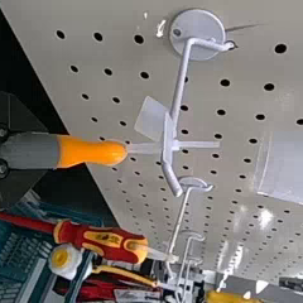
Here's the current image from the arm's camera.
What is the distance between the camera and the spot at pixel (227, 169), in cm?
26.9 cm.
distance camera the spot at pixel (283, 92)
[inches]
7.1 in.
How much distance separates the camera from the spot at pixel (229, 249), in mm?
458 mm.
